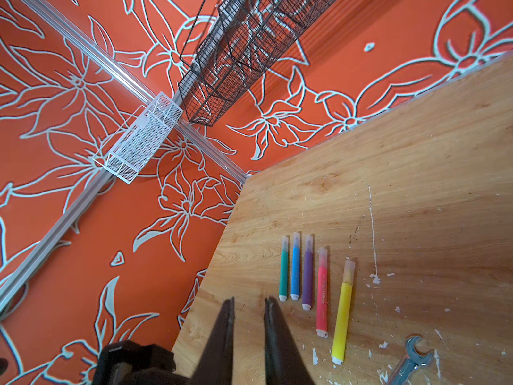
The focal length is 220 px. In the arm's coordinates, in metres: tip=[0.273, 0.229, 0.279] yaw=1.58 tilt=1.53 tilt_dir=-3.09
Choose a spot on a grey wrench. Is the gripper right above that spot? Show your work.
Grey wrench: at (410, 358)
Where the gripper would land: (248, 309)
Error right in the picture: about -0.016 m (measured in the arm's xy plane; from this camera angle, the point appears right of the landing spot)
Error up in the picture: about 0.059 m (measured in the arm's xy plane; from this camera angle, the point appears below the landing spot)
Picture right, in the arm's axes = (cos(yaw), sin(yaw)) = (cos(1.58), sin(1.58)) = (-0.009, 1.000)
Picture up, in the arm's axes = (-sin(yaw), cos(yaw)) = (-1.000, -0.009)
Move = error right * picture right + error up * picture up = -0.016 * (-0.009, 1.000) + 0.059 * (-1.000, -0.009) = (-0.059, -0.017) m
Goal = tip + move = (0.273, 0.229) + (-0.059, -0.017) = (0.214, 0.212) m
Length of the move = sqrt((-0.059)^2 + (-0.017)^2) = 0.061 m
Lined up (within 0.02 m)? 0.061 >= 0.02, so no
